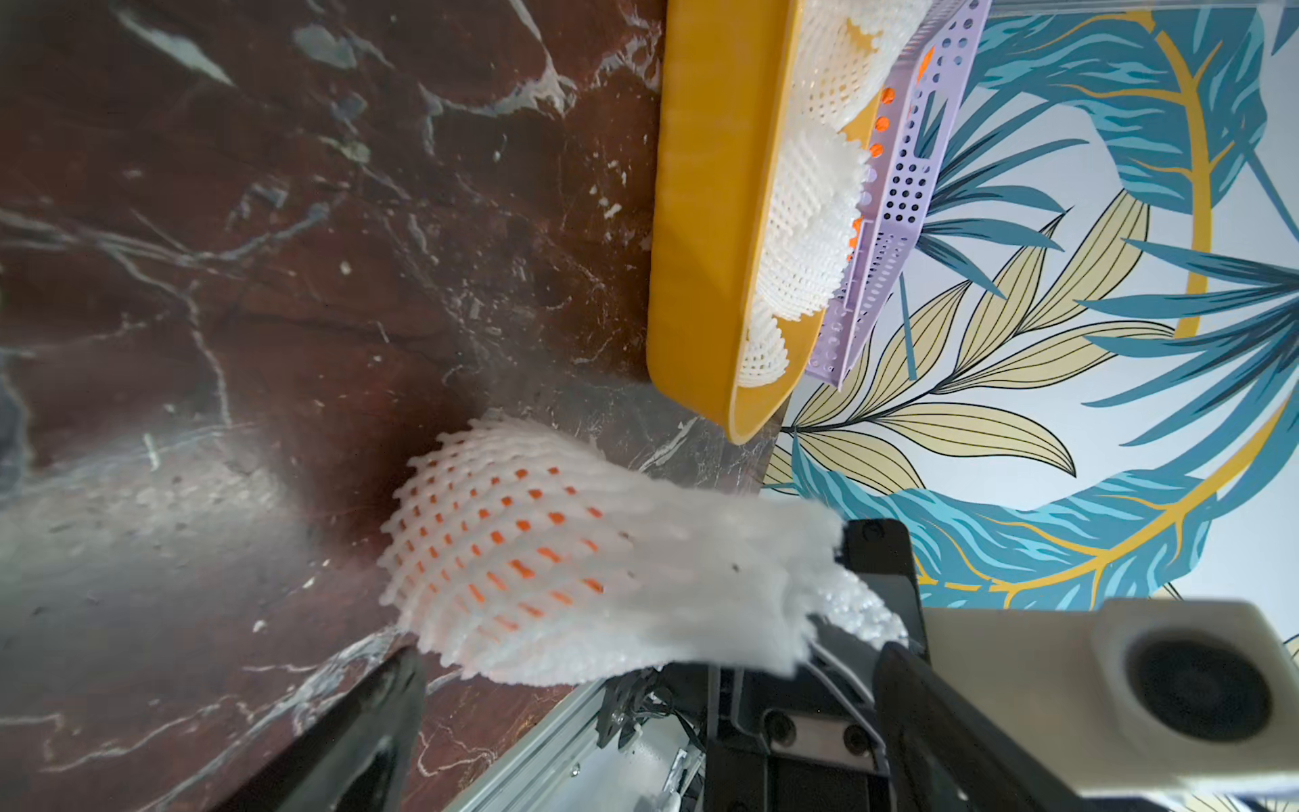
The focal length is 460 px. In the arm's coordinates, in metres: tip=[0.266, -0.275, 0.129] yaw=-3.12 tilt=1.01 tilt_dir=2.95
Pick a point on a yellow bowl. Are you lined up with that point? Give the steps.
Yellow bowl: at (728, 49)
Going straight down, the gripper lands at: (351, 455)
Gap right in the image ≈ 0.162 m
Gap up in the image ≈ 0.095 m
Image right, in the arm's axes = (cos(yaw), sin(yaw)) = (cos(-3.12), sin(-3.12)) = (-1.000, -0.022)
Image up, in the arm's axes = (-sin(yaw), cos(yaw)) = (0.022, -1.000)
Move = gap right × image right + gap up × image up = 0.162 × (-1.000, -0.022) + 0.095 × (0.022, -1.000) = (-0.160, -0.099) m
New position = tip + move = (0.266, -0.275) + (-0.160, -0.099) = (0.106, -0.374) m
Distance to move = √((-0.160)² + (-0.099)²) = 0.188 m
Lined up (within 0.02 m)? 0.188 ≥ 0.02, so no
